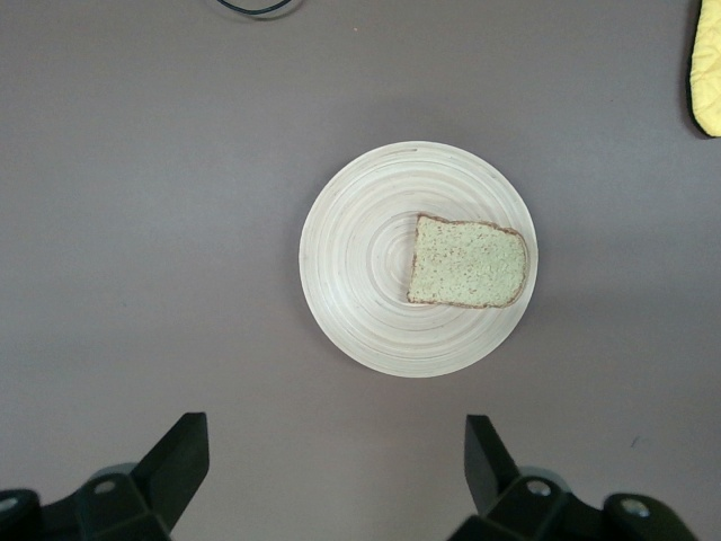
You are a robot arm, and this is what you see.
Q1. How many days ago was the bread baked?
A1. Can't tell from the photo.

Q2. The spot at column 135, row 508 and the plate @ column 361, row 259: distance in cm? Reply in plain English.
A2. Straight line: 49.5 centimeters.

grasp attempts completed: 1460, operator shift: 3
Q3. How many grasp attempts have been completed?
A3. 1460 grasp attempts have been completed.

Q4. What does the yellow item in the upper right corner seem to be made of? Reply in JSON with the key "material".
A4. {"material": "fabric"}

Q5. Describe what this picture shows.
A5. A slice of bread sits on a round, pale plate with a swirled ring pattern on a plain grey surface, with two black gripper fingers at the bottom, a bit of dark cable at the top and part of something yellow in the upper right corner.

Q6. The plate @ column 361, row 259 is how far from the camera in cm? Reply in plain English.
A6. About 58.7 centimeters from the camera.

